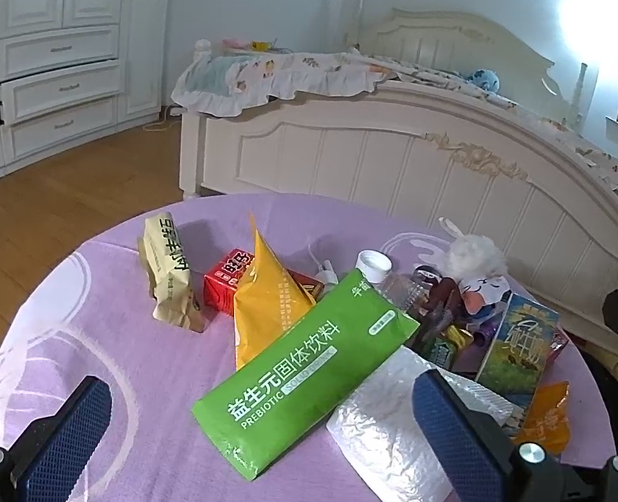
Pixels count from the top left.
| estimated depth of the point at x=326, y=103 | 105.0 centimeters |
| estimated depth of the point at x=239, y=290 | 25.7 centimeters |
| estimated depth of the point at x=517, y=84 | 239.6 centimeters |
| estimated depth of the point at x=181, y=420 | 20.7 centimeters |
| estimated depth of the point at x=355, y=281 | 25.8 centimeters |
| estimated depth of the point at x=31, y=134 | 155.4 centimeters |
